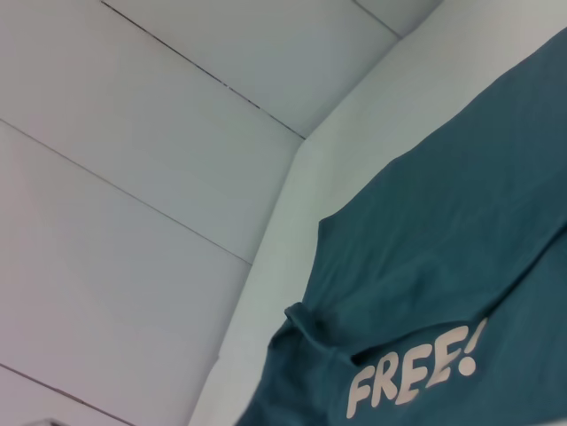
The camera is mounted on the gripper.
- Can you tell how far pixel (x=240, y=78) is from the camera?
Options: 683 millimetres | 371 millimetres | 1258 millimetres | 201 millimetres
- 1258 millimetres
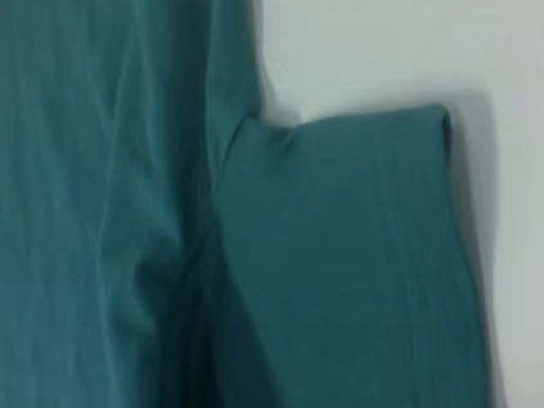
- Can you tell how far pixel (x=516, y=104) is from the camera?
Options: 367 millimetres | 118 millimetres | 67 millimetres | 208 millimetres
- 208 millimetres
